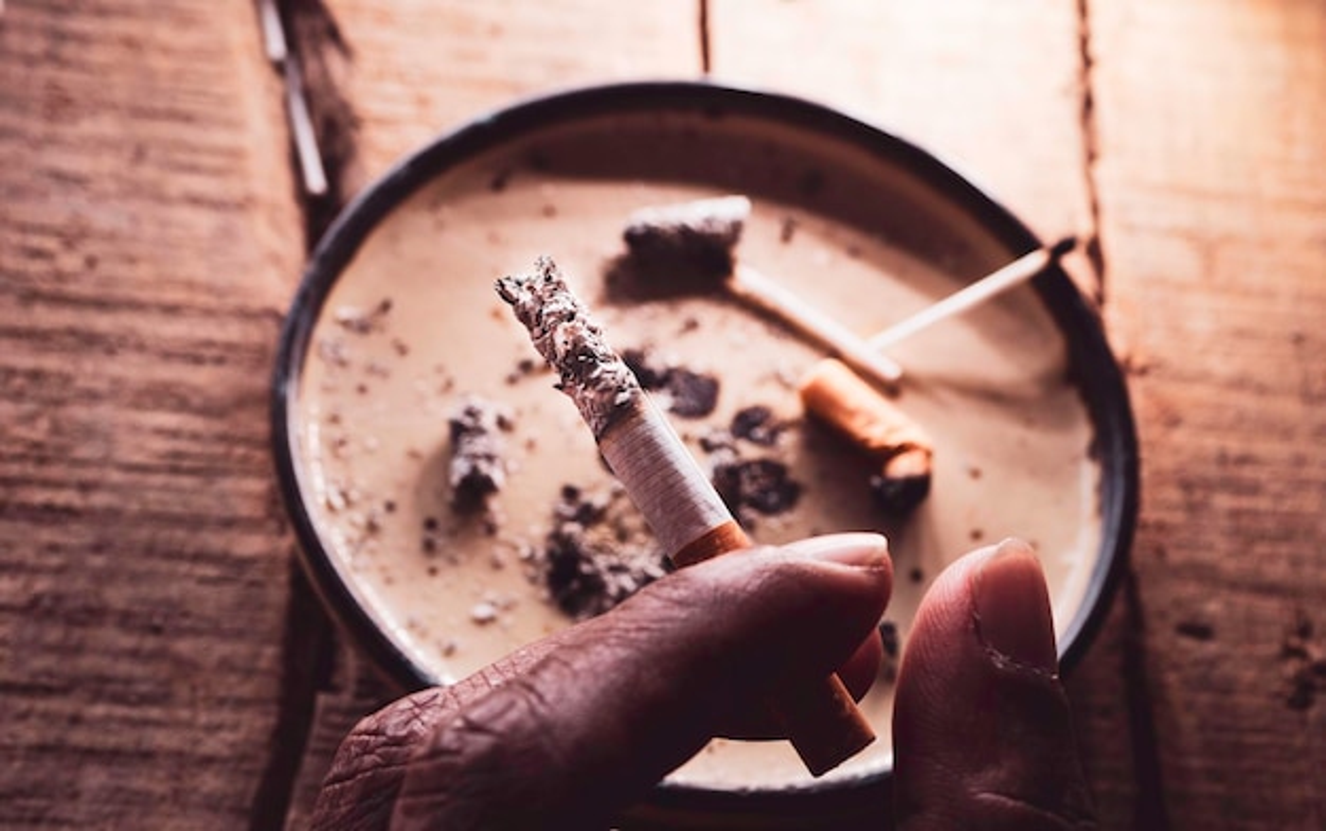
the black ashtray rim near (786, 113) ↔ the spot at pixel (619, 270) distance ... 32 mm
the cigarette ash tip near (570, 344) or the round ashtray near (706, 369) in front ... the cigarette ash tip
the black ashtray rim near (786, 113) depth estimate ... 249 mm
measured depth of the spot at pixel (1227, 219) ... 275 mm
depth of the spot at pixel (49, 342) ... 249 mm
